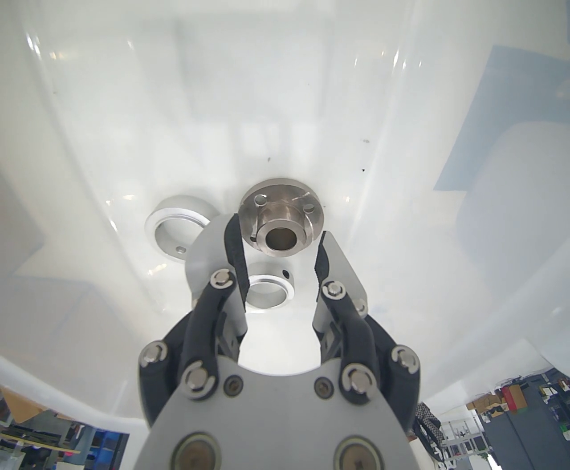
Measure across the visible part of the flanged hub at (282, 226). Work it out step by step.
Physical span ≈ 4.8 cm
Edge pixels: (274, 178), (288, 256)
Span in pixels = √((288 − 274)² + (256 − 178)²) = 79 px
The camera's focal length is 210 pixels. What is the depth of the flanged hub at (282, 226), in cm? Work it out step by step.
Depth = focal length × physical span / span in pixels = 210 × 4.8 / 79 = 12.8 cm
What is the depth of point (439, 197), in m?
0.138
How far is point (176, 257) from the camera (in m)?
0.150
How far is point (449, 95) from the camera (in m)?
0.100
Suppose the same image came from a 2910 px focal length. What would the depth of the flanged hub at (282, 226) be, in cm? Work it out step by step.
Depth = focal length × physical span / span in pixels = 2910 × 4.8 / 79 = 176.8 cm
